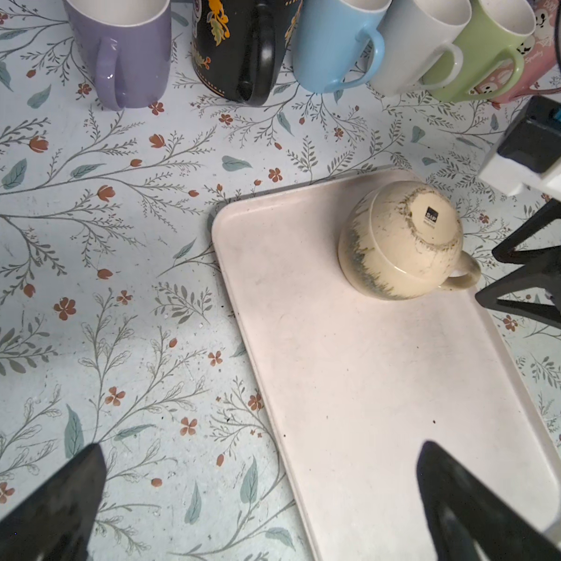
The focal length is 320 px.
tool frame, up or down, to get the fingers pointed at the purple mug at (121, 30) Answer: Go up.
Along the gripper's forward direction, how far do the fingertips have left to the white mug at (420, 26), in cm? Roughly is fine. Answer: I'd say 35 centimeters.
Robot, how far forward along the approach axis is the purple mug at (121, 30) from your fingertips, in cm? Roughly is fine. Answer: The purple mug at (121, 30) is 25 centimeters ahead.
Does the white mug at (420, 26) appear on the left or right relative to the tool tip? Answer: Right, no doubt.
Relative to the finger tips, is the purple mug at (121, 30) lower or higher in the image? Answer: In the image, the purple mug at (121, 30) appears higher than the finger tips.
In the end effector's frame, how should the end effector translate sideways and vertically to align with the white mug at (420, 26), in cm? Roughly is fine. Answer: You'd move 17 centimeters to the right and 16 centimeters up.
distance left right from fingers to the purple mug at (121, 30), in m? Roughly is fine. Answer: Best guess: 0.11 meters to the left.
